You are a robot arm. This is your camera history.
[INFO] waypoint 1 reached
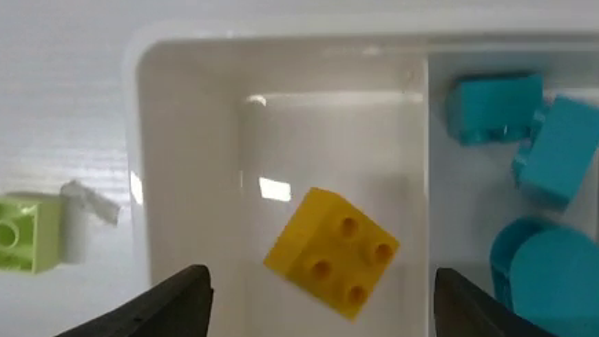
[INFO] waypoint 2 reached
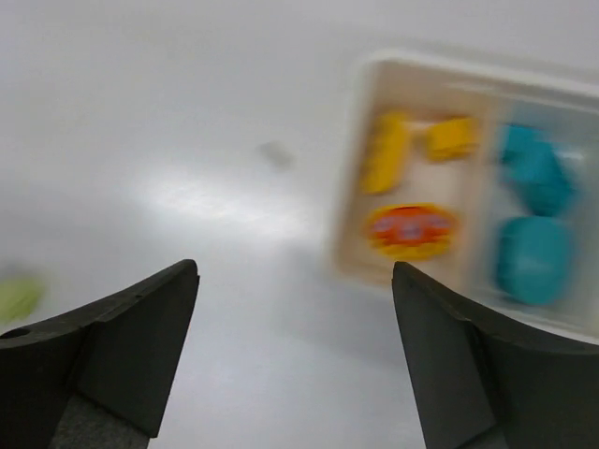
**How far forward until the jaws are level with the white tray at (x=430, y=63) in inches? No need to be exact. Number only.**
5

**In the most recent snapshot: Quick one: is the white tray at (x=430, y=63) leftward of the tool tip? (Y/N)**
N.

